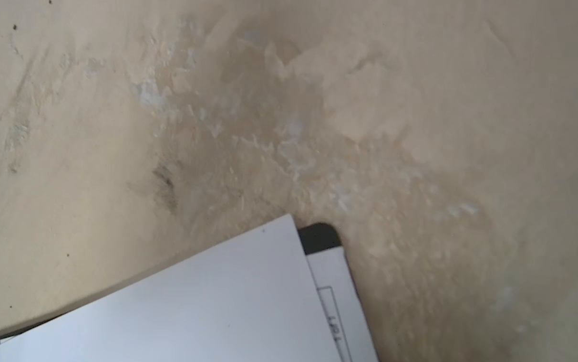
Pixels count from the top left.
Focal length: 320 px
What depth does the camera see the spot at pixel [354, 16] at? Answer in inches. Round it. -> 5
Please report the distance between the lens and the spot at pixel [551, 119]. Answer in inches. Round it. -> 4
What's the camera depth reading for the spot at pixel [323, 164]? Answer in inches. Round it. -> 5
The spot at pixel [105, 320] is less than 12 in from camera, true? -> Yep.
